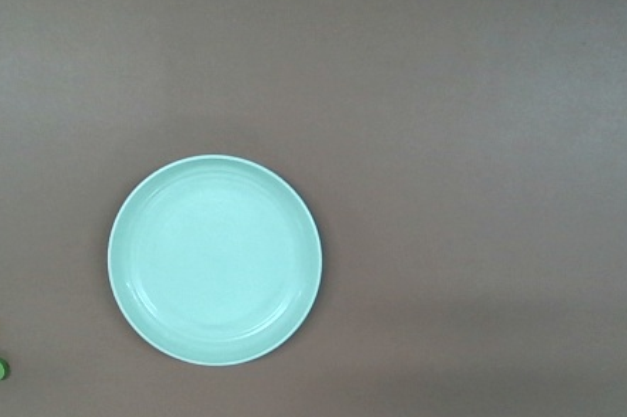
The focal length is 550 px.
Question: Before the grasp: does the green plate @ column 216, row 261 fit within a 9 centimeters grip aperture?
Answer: nope

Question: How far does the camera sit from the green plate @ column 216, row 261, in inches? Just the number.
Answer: 20.8

